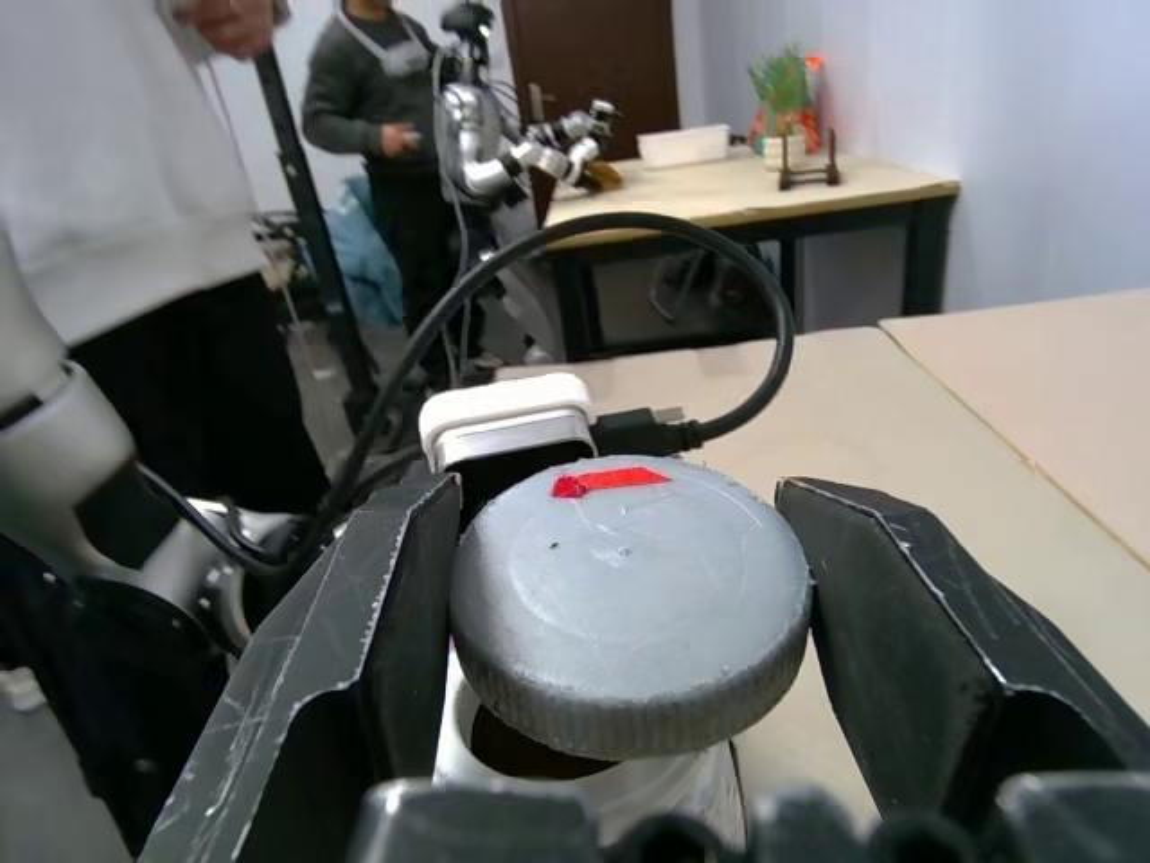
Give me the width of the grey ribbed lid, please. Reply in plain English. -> Roughly 4.2 cm.
